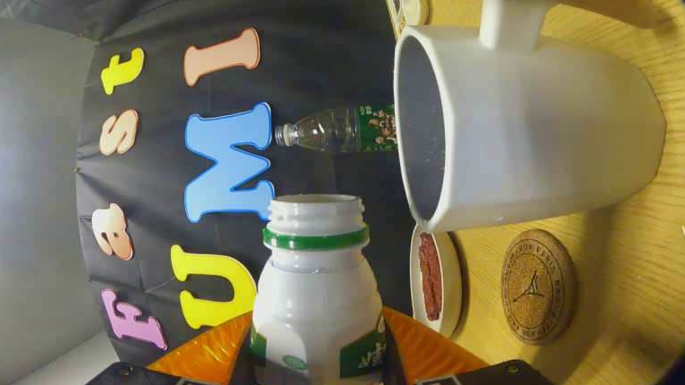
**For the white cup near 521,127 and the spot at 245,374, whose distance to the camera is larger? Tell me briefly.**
Looks like the spot at 245,374.

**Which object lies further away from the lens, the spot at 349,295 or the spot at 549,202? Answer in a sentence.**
The spot at 349,295 is farther.

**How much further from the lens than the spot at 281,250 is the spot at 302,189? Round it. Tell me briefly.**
Just about 66 cm.

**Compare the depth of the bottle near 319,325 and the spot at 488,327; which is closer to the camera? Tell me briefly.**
Should be the bottle near 319,325.

